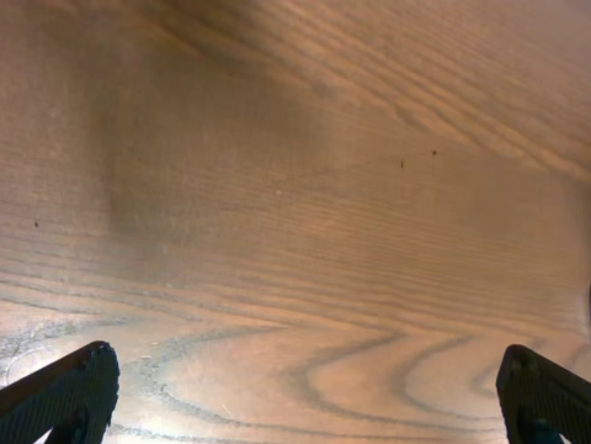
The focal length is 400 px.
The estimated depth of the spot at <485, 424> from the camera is 38.8 cm.
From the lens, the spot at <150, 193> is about 26.2 cm away.
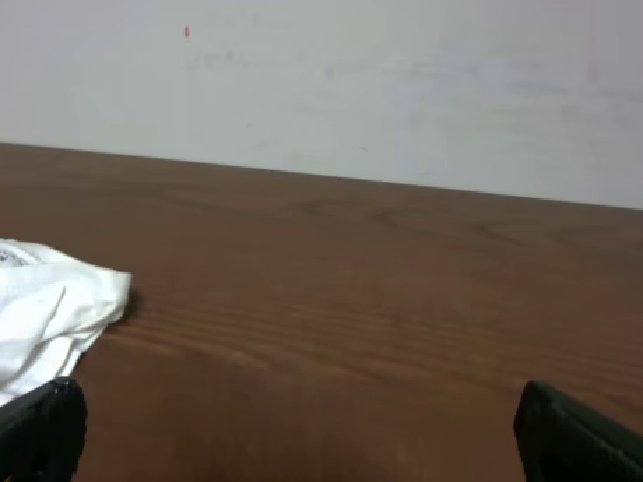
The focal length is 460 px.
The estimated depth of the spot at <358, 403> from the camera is 30.5 cm.
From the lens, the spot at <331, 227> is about 50.5 cm away.
